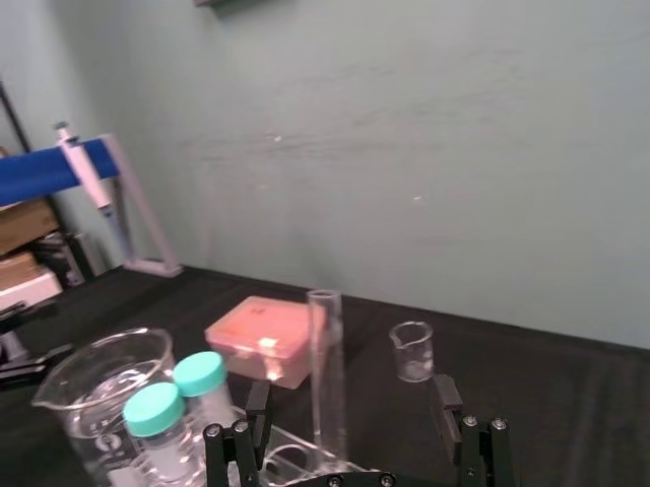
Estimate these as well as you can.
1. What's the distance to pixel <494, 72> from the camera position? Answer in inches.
Around 24.0in
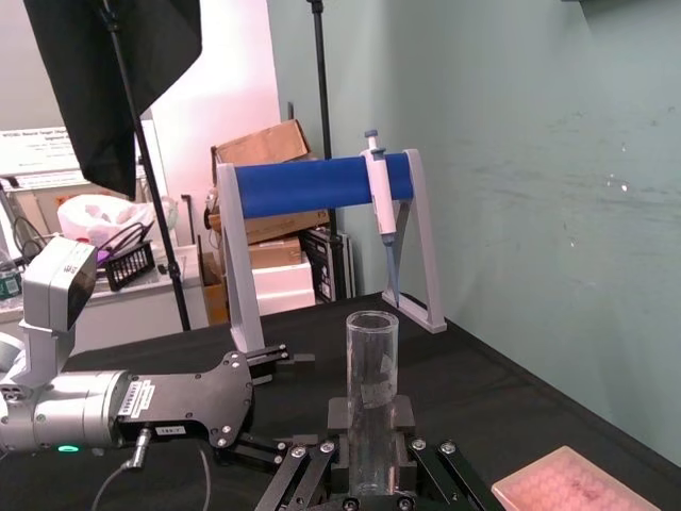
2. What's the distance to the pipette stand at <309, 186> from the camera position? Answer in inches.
Around 22.6in
